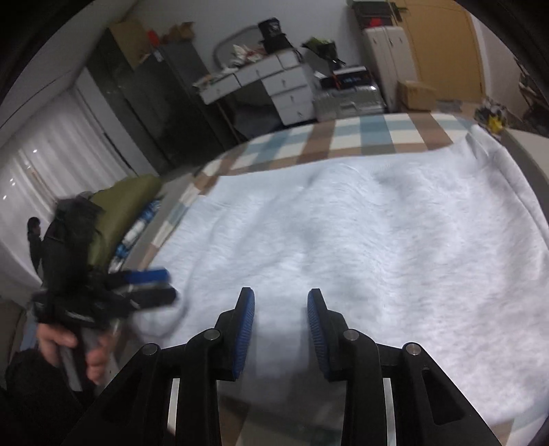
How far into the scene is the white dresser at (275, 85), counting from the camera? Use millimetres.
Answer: 1307 mm
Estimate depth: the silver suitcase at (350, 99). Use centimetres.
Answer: 106.1 cm
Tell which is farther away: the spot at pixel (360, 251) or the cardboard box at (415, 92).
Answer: the cardboard box at (415, 92)
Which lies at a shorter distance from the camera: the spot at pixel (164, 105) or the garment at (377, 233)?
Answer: the garment at (377, 233)
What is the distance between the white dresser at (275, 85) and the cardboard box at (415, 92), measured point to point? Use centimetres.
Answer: 100.3 cm
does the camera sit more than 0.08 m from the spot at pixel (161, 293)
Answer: yep
